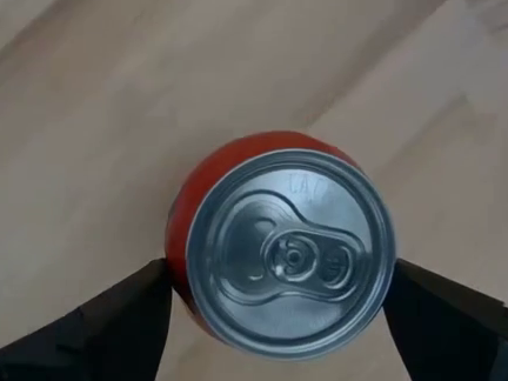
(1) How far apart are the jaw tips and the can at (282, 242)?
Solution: Roughly 18mm
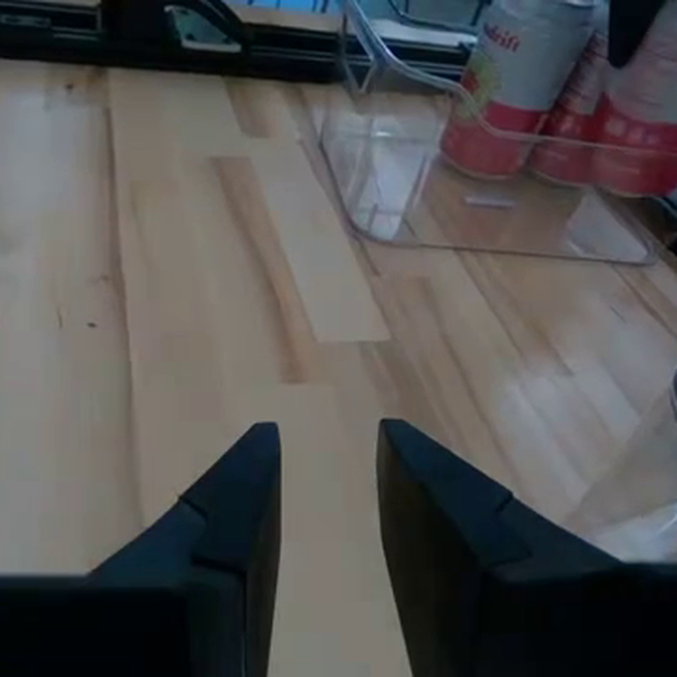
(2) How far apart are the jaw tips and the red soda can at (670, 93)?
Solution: Roughly 370mm
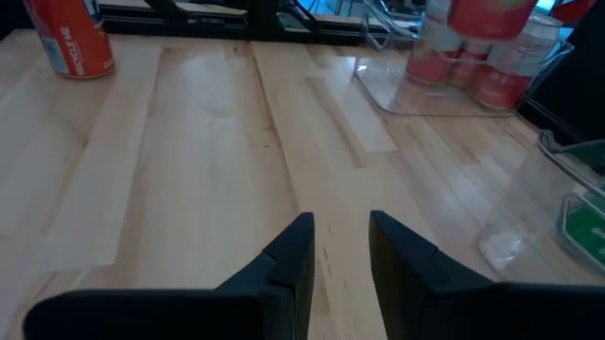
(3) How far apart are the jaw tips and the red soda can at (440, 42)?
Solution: Roughly 429mm
